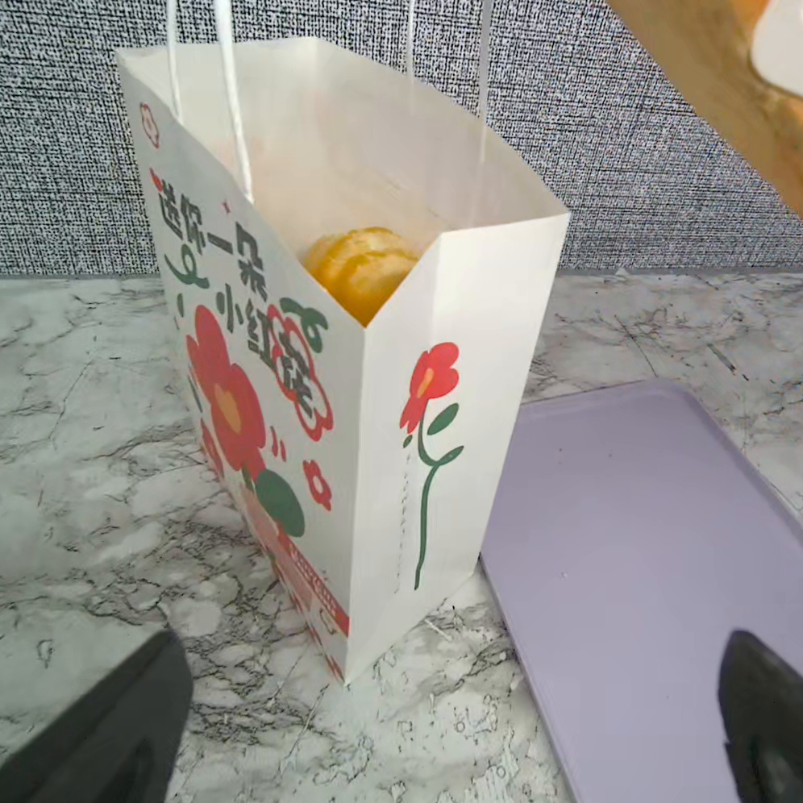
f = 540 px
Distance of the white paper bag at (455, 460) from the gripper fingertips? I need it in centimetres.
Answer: 17.9 centimetres.
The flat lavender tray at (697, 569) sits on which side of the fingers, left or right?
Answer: Right.
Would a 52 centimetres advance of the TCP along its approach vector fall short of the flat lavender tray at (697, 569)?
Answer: No.
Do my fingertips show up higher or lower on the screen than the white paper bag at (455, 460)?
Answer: Lower.
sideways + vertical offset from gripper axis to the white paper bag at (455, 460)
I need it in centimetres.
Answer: Right by 0.7 centimetres, then down by 8.0 centimetres.
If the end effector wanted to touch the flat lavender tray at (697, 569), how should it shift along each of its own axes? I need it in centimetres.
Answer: Right by 19.3 centimetres, then down by 23.4 centimetres, then forward by 23.6 centimetres.
